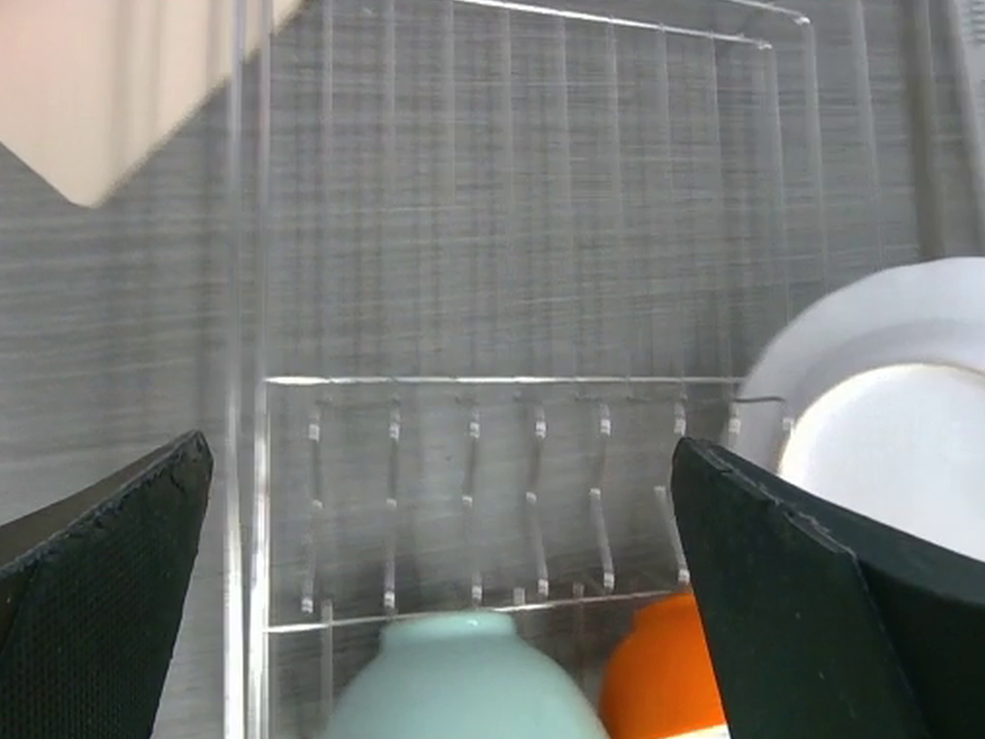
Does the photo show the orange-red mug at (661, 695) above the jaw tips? No.
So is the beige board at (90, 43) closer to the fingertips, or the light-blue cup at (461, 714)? The light-blue cup.
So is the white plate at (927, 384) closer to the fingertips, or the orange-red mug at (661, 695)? The orange-red mug.
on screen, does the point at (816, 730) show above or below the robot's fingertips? Below.
